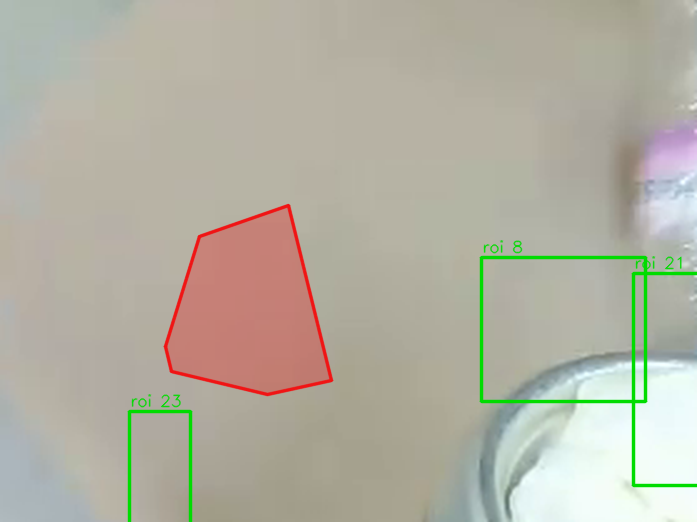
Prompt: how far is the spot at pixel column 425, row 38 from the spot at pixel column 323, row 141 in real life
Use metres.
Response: 0.053 metres

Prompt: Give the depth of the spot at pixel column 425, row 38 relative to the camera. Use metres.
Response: 0.329 metres

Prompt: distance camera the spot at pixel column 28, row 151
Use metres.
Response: 0.351 metres

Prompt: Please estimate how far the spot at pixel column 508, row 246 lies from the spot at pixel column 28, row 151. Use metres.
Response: 0.193 metres

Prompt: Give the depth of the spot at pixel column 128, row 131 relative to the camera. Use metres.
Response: 0.345 metres

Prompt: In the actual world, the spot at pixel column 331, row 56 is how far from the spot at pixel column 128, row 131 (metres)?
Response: 0.083 metres

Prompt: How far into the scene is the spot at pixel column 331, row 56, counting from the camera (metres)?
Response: 0.333 metres

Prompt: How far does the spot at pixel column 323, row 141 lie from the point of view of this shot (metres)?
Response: 0.333 metres

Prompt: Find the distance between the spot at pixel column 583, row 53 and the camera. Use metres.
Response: 0.320 metres

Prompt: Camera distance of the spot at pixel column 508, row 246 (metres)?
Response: 0.323 metres

